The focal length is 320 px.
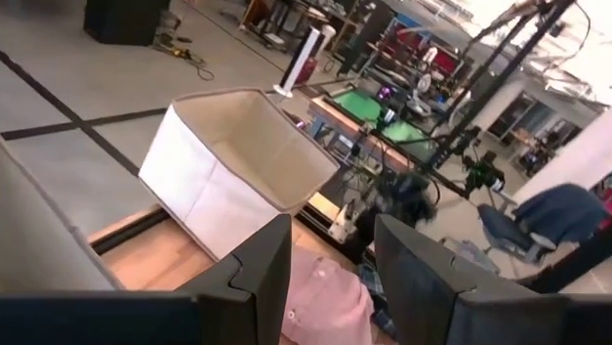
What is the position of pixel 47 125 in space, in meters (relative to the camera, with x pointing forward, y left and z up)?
(2.102, 1.732, 0.313)

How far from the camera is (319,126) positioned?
6.406 feet

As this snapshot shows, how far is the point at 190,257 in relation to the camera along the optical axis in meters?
0.606

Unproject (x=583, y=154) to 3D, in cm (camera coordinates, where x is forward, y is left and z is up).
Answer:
(358.9, -319.5, 20.2)

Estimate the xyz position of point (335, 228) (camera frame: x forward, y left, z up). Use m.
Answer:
(0.889, -0.082, -0.157)

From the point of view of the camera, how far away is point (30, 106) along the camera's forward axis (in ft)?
7.135

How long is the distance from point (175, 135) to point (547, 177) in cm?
450.6

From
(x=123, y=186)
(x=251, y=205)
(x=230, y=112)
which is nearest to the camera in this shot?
(x=251, y=205)

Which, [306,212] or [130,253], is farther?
[306,212]

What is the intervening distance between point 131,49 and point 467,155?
3.552 m

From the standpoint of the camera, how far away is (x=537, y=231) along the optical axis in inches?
108.11

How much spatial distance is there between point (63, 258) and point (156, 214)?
312 mm

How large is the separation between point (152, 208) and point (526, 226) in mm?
3266

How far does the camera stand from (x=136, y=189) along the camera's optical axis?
2.072m

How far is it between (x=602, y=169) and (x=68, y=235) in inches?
189.28

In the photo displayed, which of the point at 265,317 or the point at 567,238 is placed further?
the point at 567,238

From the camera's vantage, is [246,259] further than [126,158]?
No

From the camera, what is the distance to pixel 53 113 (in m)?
2.221

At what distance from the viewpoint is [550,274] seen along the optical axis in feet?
2.156

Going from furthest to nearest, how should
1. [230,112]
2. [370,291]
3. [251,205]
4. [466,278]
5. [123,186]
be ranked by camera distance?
1. [123,186]
2. [230,112]
3. [370,291]
4. [251,205]
5. [466,278]

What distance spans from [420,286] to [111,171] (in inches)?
94.35

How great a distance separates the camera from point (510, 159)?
13.737 feet

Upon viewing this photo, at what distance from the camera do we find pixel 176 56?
3.923 meters
